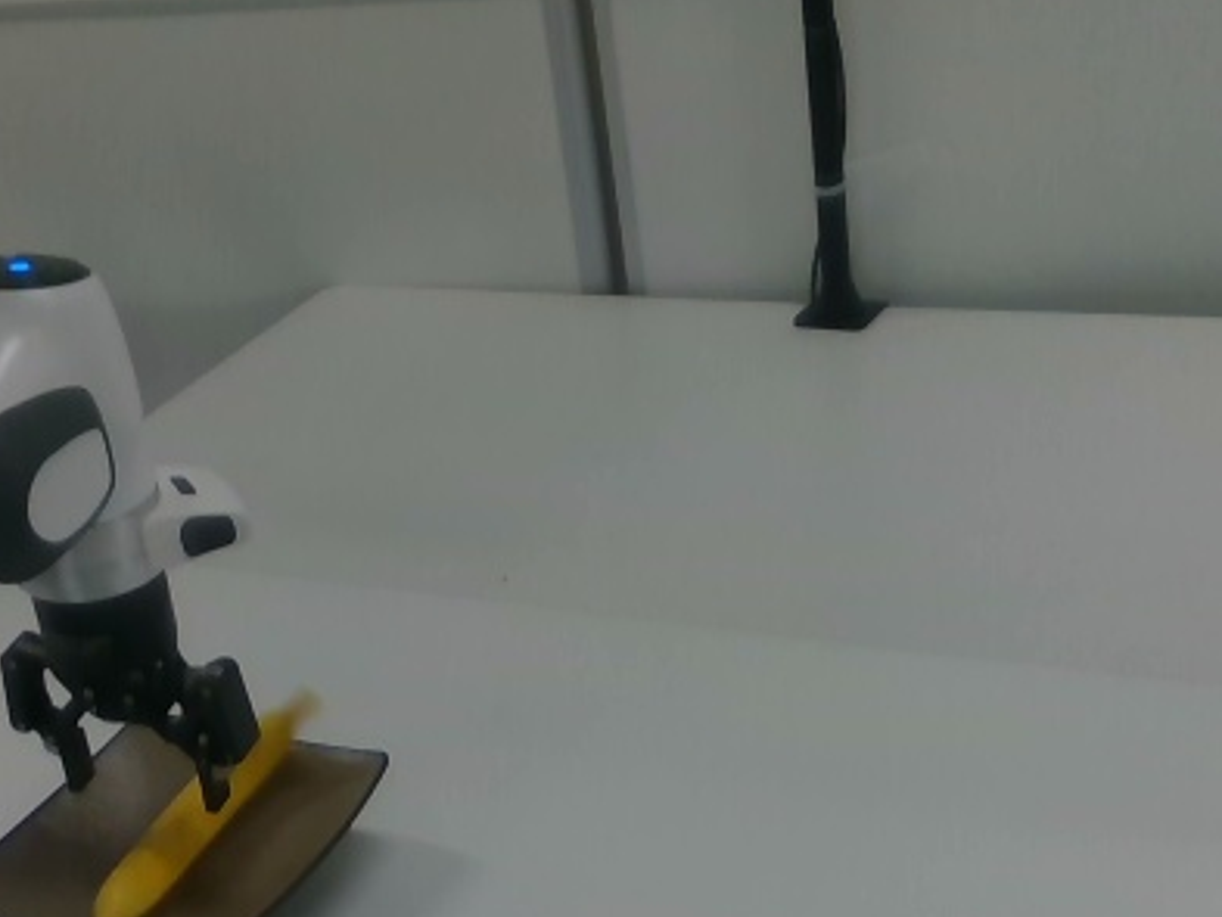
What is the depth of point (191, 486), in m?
1.064
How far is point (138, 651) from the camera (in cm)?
106.7
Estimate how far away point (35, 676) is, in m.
1.123
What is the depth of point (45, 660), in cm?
111.7
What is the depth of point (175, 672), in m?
1.096
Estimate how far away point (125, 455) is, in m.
1.007
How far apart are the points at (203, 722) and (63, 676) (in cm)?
8.5
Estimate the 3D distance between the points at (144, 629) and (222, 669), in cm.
5.2
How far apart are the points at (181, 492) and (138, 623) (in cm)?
7.7
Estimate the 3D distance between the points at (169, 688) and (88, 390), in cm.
20.1
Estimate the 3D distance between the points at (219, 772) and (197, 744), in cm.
2.6
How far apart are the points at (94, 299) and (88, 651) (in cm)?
20.3
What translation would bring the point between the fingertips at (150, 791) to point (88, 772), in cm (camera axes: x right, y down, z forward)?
-4.2, -1.1, 1.2
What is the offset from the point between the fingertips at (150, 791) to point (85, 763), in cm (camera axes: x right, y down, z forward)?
-4.2, -1.7, 0.7
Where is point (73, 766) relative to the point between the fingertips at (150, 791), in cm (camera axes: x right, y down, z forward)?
-4.6, -1.6, -0.8
